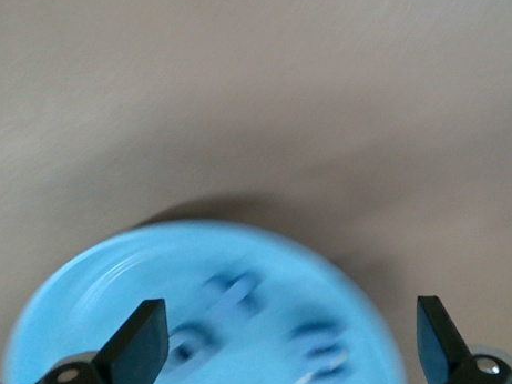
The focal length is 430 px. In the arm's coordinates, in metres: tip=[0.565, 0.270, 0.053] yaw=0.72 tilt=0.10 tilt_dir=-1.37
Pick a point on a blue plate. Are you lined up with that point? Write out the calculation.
Blue plate: at (85, 304)
Spot straight below the gripper: (301, 256)
Error right in the picture ≈ -0.110 m
Error up in the picture ≈ -0.027 m
Picture right, in the arm's axes = (cos(yaw), sin(yaw)) = (cos(0.72), sin(0.72)) = (0.752, 0.659)
Picture up, in the arm's axes = (-sin(yaw), cos(yaw)) = (-0.659, 0.752)
Move = error right × picture right + error up × picture up = -0.110 × (0.752, 0.659) + (-0.027) × (-0.659, 0.752) = (-0.065, -0.093) m
Target = tip + move = (0.565, 0.270) + (-0.065, -0.093) = (0.500, 0.177) m
Distance to move = √((-0.065)² + (-0.093)²) = 0.113 m
Lined up (within 0.02 m)? 0.113 ≥ 0.02, so no
